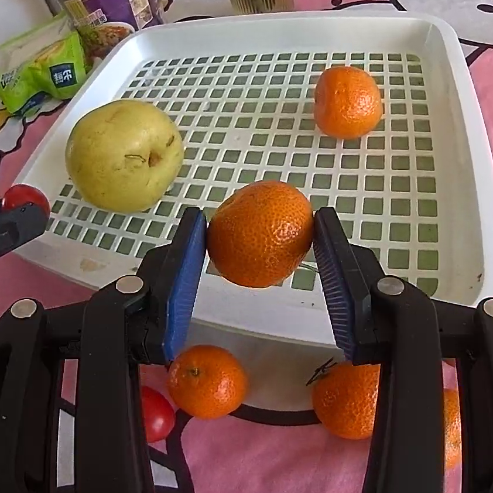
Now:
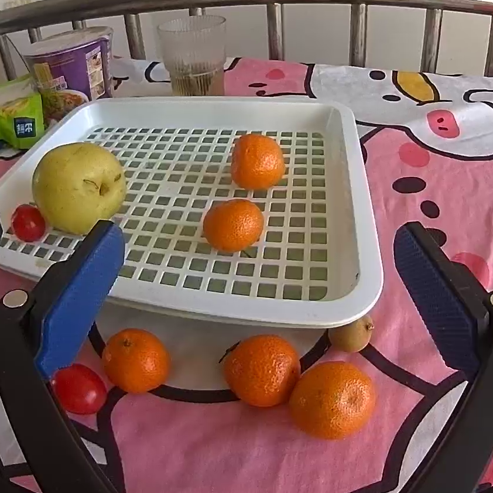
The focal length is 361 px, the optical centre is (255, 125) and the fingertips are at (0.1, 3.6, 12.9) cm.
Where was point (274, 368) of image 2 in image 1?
[372, 403]
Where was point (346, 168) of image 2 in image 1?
[458, 107]
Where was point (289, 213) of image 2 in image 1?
[390, 171]
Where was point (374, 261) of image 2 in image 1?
out of view
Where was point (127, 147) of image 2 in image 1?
[183, 84]
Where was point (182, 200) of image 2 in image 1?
[255, 154]
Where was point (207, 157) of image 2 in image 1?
[282, 91]
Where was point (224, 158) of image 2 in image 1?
[303, 92]
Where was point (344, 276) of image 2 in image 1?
[459, 264]
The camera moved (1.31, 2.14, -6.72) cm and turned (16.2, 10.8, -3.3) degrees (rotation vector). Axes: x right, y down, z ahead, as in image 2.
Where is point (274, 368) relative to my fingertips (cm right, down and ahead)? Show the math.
In image 1: (372, 403)
Lens distortion: too large to triangulate
Depth ≈ 14.0 cm
Right of the camera ≈ 0.9 cm
Down from the camera ≈ 11.3 cm
Offset = (right, down, depth) − fingertips = (0.9, 11.3, 14.0) − (0.1, 3.6, 12.9) = (0.8, 7.7, 1.1) cm
Between the fingers? no
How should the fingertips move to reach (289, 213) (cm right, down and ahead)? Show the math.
In image 1: (390, 171)
Lens distortion: small
Corrected for the turn = (390, 171) rotated by (-16.2, -10.8, 3.3) degrees = (318, 283)
Parallax in y = 283 − 213 = 70 px
Pixels from centre = 283 − 125 = 158 px
Depth = (focal length × move down − pixels from centre × move ahead) ÷ parallax = (361 × 2.14 − 158 × (-6.72)) ÷ 70 = (772.54 − (-1061.76)) ÷ 70 = 1834.3 ÷ 70 = 26.2 cm
Right of the camera = (x − centre x) × depth ÷ focal length = (289 − 255) × 26.2 ÷ 361 = 2.5 cm
Down from the camera = (y − centre y) × depth ÷ focal length = (213 − 125) × 26.2 ÷ 361 = 6.4 cm
Offset = (right, down, depth) − fingertips = (2.5, 6.4, 26.2) − (0.1, 3.6, 12.9) = (2.4, 2.8, 13.3) cm
Between the fingers? no
